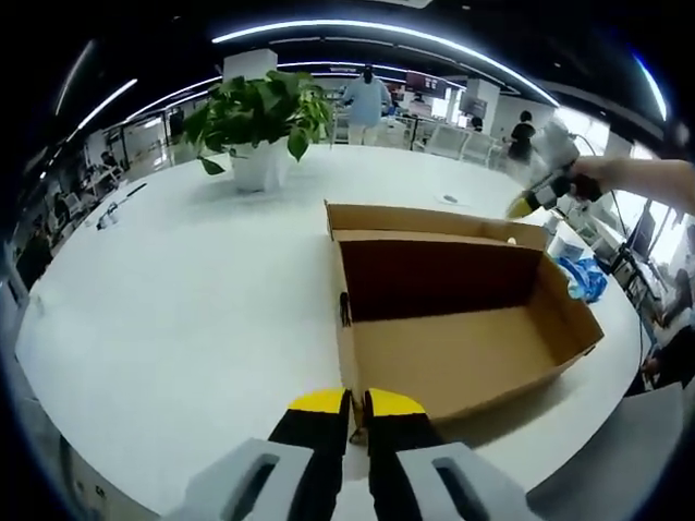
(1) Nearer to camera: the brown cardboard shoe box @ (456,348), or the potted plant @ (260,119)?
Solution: The brown cardboard shoe box
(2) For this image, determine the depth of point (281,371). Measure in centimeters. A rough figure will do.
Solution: ~20 cm
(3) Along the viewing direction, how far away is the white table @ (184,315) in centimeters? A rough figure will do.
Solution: ~23 cm
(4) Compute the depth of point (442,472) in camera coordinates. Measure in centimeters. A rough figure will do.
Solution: ~4 cm
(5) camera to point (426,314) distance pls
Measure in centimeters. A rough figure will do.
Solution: ~25 cm
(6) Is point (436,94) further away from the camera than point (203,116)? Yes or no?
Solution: Yes
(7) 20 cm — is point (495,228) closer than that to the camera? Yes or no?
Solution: No
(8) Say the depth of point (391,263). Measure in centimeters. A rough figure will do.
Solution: ~22 cm
